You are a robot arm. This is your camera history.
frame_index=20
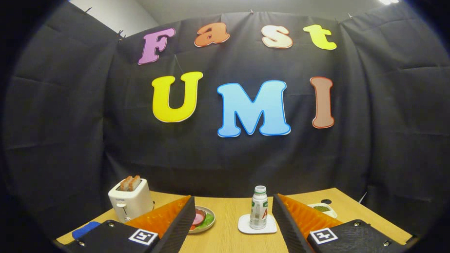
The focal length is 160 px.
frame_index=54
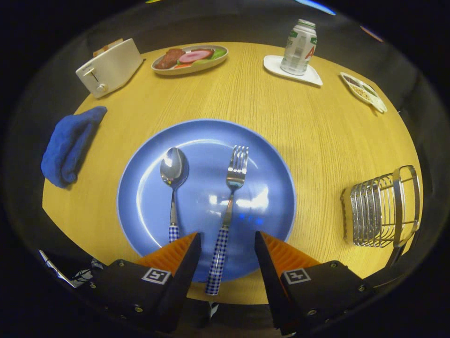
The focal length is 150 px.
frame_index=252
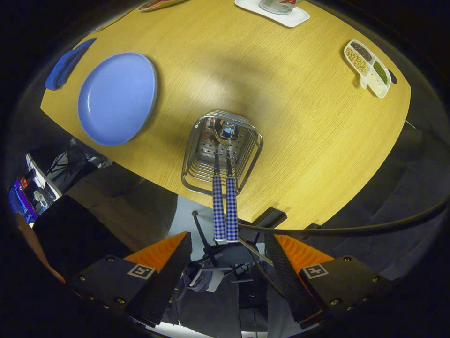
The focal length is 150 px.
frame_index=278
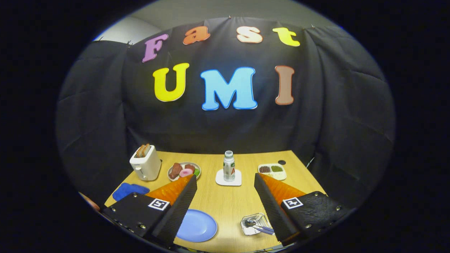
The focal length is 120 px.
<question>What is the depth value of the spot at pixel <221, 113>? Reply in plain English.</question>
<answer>Approximately 29.3 inches.</answer>
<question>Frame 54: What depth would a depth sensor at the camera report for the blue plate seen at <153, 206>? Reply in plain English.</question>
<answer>It's roughly 6.4 inches from the lens.</answer>
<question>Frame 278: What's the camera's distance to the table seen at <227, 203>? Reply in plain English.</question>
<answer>Depth: 15.2 inches.</answer>
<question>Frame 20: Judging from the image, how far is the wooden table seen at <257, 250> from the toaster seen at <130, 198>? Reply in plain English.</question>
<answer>17.3 inches</answer>
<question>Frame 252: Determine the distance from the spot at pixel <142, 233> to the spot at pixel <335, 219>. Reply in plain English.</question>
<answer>It comes to 23.5 inches.</answer>
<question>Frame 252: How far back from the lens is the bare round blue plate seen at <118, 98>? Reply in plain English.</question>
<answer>8.0 inches or so.</answer>
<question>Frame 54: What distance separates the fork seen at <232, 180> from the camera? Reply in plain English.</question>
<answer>About 6.8 inches from the camera.</answer>
